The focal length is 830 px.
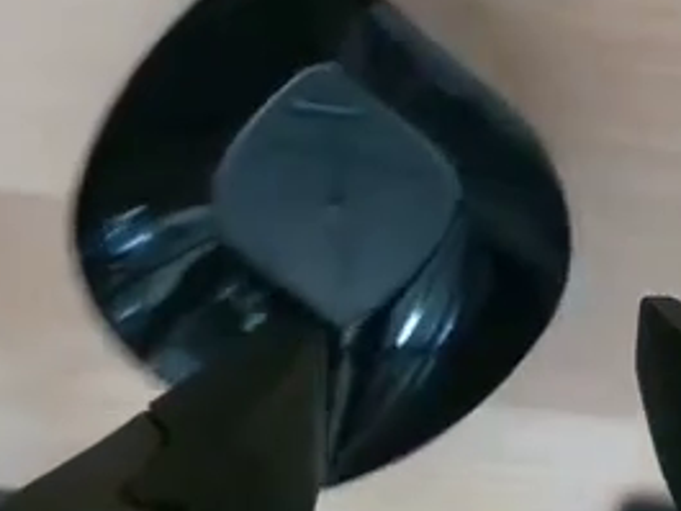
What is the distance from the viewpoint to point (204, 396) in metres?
0.08

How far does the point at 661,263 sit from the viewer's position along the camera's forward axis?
6.50 inches

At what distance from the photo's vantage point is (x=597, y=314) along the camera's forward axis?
17.5cm

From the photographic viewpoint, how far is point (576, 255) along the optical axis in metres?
0.17

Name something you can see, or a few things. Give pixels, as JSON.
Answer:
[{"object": "rounded plate", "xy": [327, 268]}]

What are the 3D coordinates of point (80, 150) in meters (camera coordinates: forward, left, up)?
(0.185, 0.057, 0.023)

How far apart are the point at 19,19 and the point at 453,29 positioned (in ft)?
0.30

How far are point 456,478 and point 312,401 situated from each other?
122 mm

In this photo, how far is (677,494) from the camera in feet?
0.31

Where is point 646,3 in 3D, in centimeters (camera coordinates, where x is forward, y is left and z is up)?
(14.1, -5.4, 4.5)

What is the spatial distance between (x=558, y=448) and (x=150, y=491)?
14.8cm

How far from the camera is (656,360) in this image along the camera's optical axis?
0.320 ft

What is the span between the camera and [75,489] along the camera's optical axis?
64mm

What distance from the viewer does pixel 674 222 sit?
0.16 meters

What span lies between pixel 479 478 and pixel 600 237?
0.237ft
